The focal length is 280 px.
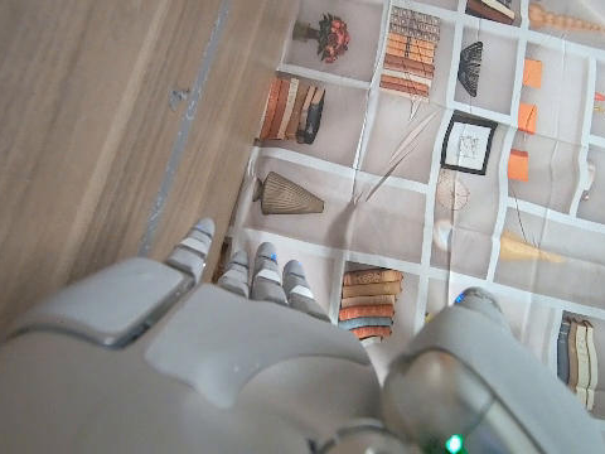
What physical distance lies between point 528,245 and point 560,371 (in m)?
0.235

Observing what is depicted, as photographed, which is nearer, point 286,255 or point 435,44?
point 286,255

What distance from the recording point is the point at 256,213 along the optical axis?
1.688ft

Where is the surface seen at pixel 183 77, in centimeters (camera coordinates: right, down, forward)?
(-9.8, -11.3, 23.5)

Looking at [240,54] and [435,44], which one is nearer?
[240,54]

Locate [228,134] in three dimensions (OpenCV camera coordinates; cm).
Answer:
(-9.9, -11.5, 38.3)

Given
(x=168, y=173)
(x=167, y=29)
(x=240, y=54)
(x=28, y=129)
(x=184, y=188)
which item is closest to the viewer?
(x=28, y=129)

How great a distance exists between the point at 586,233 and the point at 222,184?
2.349ft

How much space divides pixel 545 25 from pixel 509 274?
50.2 cm

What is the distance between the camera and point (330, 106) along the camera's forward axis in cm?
56.0

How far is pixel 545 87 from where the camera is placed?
23.52 inches

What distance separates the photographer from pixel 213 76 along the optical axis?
0.959 feet

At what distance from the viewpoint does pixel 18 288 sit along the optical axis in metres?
0.137

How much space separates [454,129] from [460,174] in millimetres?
88

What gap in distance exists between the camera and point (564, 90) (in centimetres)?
59.9

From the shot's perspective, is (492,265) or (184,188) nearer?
(184,188)

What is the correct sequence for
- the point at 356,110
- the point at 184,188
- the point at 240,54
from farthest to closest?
the point at 356,110, the point at 240,54, the point at 184,188

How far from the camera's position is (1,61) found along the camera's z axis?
10.8cm

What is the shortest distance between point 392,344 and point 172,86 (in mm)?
500

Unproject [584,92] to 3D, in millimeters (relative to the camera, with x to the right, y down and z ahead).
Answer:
(599, -263, 601)

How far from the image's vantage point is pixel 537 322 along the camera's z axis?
1.786ft

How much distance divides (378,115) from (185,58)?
0.419 m

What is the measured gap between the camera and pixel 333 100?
56.3 cm
